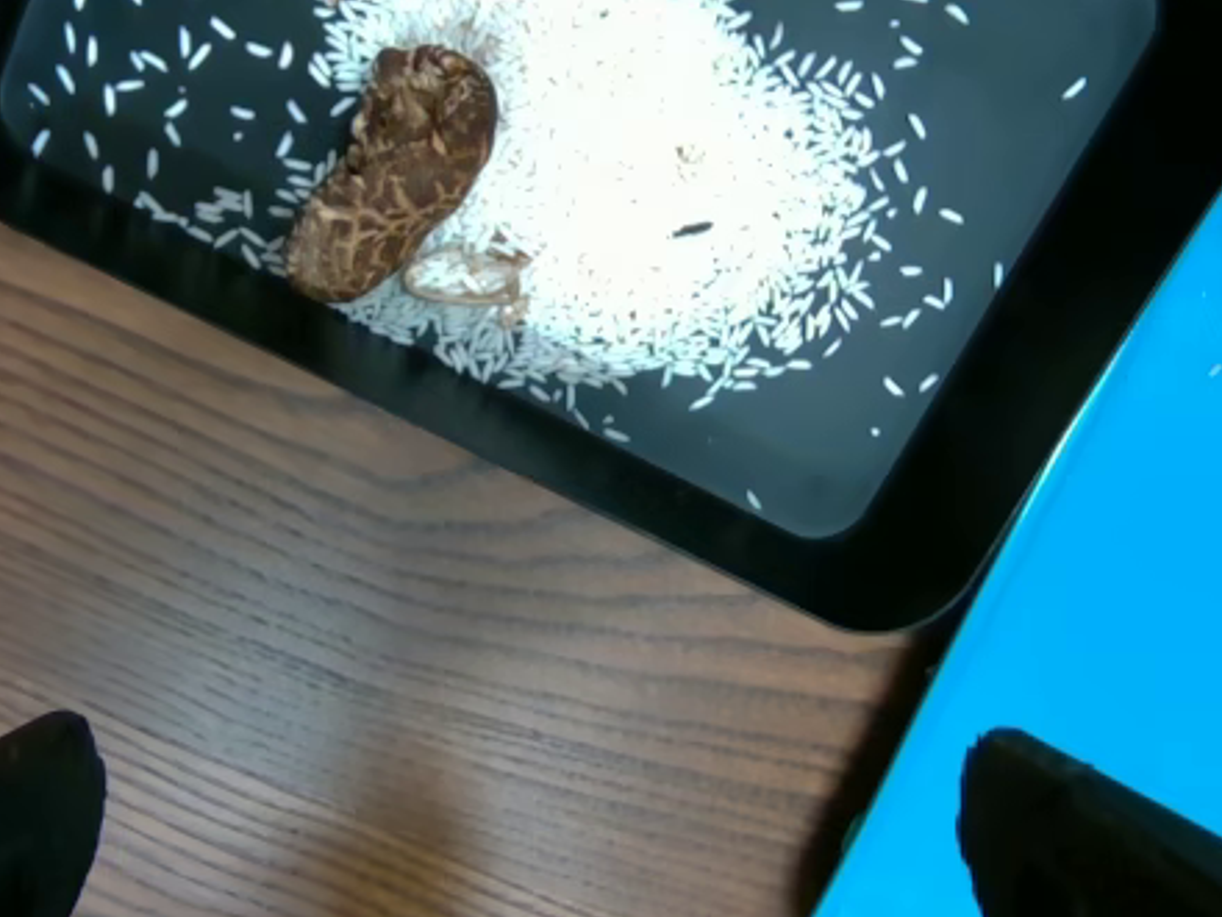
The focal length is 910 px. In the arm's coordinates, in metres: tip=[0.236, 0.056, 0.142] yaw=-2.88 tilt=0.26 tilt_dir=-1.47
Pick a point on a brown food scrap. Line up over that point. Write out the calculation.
Brown food scrap: pixel (387, 168)
Going straight down, the gripper lands at: (512, 480)
Gap right in the picture ≈ -0.027 m
Gap up in the picture ≈ 0.072 m
Picture right, in the arm's axes = (cos(yaw), sin(yaw)) = (cos(-2.88), sin(-2.88)) = (-0.966, -0.259)
Picture up, in the arm's axes = (-sin(yaw), cos(yaw)) = (0.259, -0.966)
Move = gap right * picture right + gap up * picture up = -0.027 * (-0.966, -0.259) + 0.072 * (0.259, -0.966) = (0.045, -0.063) m
Goal = tip + move = (0.236, 0.056) + (0.045, -0.063) = (0.281, -0.007) m
Length of the move = sqrt(0.045^2 + (-0.063)^2) = 0.077 m
Lined up to begin with (within 0.02 m)? 0.077 >= 0.02, so no
